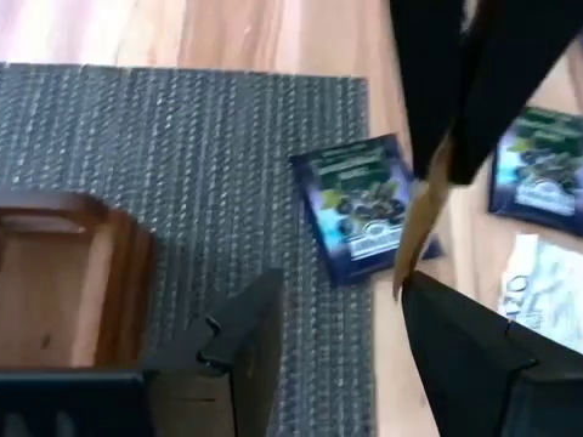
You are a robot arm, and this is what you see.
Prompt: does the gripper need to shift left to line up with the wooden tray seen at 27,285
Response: Yes.

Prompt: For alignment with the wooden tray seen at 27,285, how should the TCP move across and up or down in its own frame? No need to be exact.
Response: 15 centimeters to the left; 4 centimeters down.

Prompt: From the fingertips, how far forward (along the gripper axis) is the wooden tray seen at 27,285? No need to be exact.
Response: 7 centimeters.

